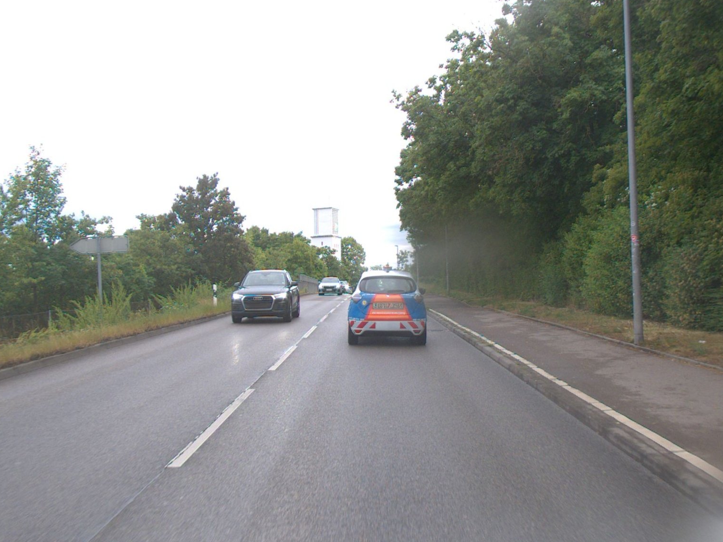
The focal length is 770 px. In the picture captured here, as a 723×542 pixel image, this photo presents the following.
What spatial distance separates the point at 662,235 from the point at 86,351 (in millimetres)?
12457

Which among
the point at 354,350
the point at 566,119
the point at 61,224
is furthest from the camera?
the point at 61,224

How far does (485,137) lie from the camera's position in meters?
26.5

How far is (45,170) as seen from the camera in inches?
1203

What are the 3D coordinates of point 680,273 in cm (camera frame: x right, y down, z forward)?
(633, 4, 1507)

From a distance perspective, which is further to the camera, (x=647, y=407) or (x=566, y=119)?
(x=566, y=119)

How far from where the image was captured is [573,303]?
24.2 meters

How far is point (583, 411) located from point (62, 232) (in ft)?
89.5

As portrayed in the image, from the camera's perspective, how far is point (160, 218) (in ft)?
125

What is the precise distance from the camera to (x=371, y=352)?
15.5 meters

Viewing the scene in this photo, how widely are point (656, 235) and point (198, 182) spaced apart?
2739 centimetres

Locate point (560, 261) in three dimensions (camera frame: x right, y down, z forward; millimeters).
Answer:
(7064, -324, 27088)

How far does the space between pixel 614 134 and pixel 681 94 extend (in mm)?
10323

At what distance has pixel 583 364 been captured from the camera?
1159 centimetres

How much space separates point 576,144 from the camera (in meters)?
23.9

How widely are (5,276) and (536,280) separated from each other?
20111 millimetres

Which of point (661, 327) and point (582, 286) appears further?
point (582, 286)

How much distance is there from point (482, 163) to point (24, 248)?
717 inches

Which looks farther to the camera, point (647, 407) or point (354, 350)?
point (354, 350)

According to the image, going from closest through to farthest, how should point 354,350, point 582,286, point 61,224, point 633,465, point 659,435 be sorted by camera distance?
point 633,465 → point 659,435 → point 354,350 → point 582,286 → point 61,224

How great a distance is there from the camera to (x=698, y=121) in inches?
593

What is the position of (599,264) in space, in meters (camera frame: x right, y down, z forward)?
(6.13, -0.15, 19.65)

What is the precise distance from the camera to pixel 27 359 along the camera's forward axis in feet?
40.7
